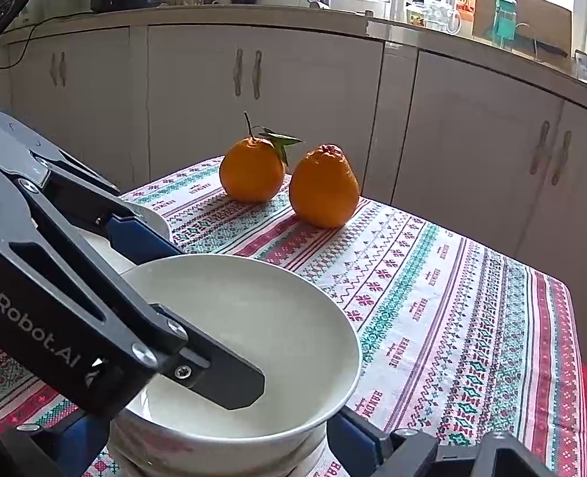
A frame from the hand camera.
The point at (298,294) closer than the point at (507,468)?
Nope.
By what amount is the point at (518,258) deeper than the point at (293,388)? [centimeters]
About 87.2 cm.
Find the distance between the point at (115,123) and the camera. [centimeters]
About 141.8 cm.
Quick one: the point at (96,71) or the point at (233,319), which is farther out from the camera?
The point at (96,71).
